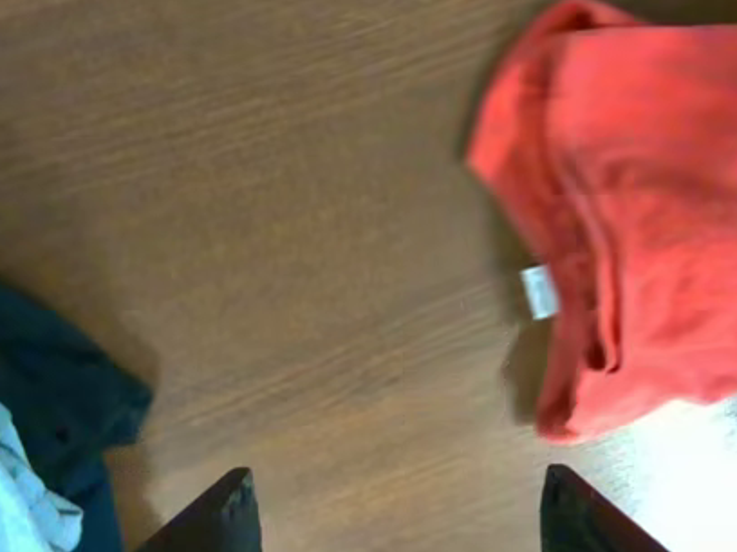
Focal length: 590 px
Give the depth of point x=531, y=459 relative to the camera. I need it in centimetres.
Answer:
About 38.2 centimetres from the camera.
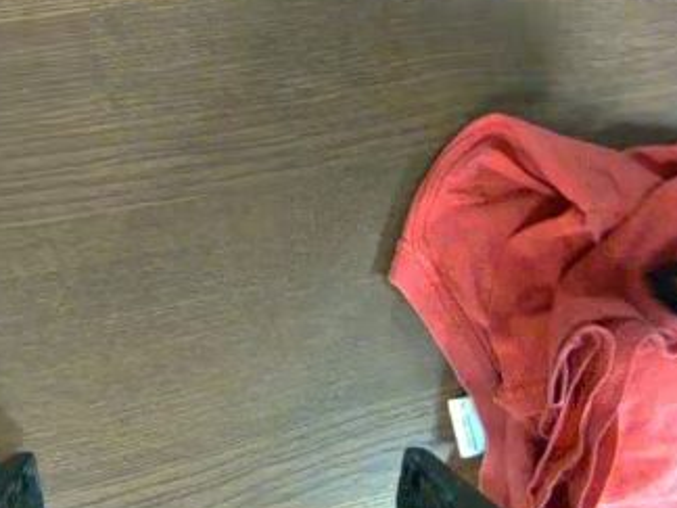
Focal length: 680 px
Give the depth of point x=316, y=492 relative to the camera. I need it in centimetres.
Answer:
About 37.2 centimetres from the camera.
